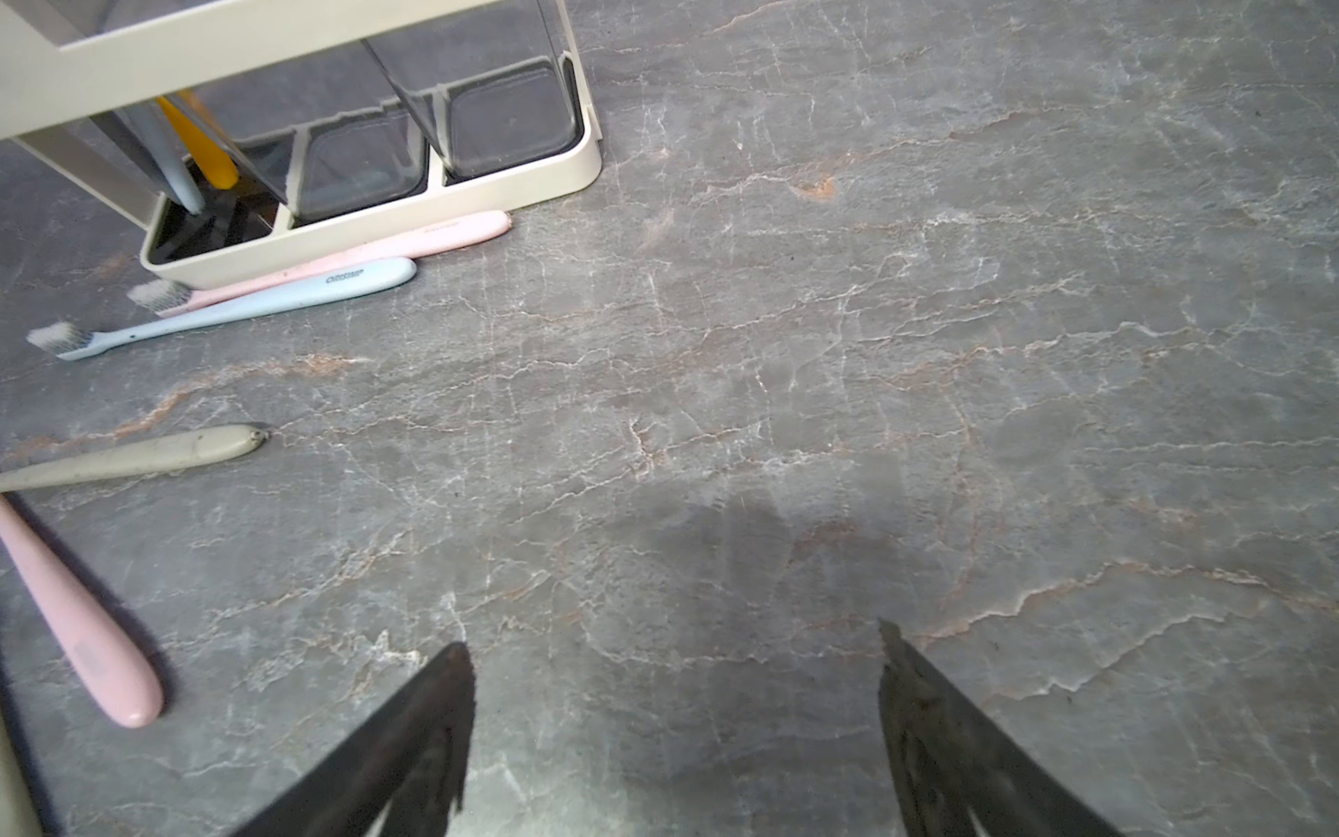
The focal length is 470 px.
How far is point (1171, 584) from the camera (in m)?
0.145
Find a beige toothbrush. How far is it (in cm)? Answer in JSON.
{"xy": [206, 446], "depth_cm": 19.6}
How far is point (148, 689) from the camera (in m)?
0.161
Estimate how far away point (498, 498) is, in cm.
18.0
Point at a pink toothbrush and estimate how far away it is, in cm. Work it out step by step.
Pixel: (160, 294)
Edge pixels: (136, 303), (510, 226)
Span in pixels = sqrt((510 - 136)^2 + (303 - 226)^2) = 382 px
Physical span: about 18.5 cm
Depth = focal length * physical span / span in pixels = 470 * 18.5 / 382 = 22.8 cm
